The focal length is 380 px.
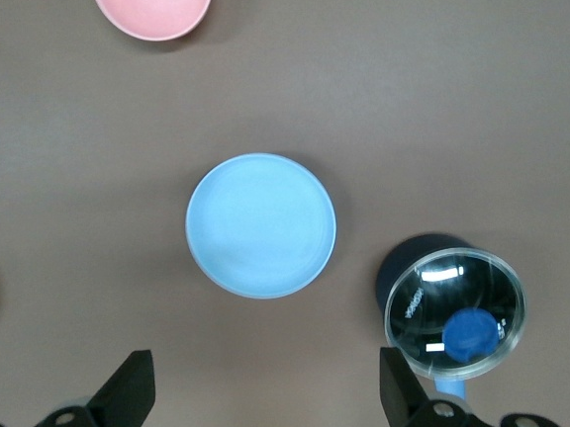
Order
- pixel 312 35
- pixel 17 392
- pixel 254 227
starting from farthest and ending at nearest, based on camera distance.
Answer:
pixel 17 392 > pixel 254 227 > pixel 312 35

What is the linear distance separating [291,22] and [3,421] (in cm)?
73.9

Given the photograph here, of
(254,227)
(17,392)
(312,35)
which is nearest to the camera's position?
(312,35)

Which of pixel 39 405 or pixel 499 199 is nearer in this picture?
pixel 499 199

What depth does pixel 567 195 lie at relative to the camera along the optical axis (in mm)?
501

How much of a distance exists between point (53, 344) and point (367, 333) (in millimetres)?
471

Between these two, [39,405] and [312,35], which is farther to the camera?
[39,405]

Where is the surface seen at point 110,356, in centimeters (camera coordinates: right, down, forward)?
(-26.4, 21.7, 57.9)

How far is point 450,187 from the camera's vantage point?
507 millimetres

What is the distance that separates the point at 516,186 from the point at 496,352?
21.7 centimetres

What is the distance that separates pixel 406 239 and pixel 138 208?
372 mm

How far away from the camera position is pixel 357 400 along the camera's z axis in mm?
581

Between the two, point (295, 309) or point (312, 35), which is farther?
point (295, 309)

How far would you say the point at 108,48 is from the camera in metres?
0.487

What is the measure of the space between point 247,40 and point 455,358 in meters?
0.450

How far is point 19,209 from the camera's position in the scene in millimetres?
538

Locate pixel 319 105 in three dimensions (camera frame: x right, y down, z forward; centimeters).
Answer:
(4.4, -14.0, 49.6)

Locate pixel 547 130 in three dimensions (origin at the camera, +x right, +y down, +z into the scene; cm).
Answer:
(34.0, -10.7, 48.5)

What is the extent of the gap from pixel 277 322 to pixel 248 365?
83 mm

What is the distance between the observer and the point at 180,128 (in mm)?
509

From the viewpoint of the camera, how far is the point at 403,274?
434 mm

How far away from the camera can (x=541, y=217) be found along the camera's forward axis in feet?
1.673

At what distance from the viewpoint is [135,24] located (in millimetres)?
451
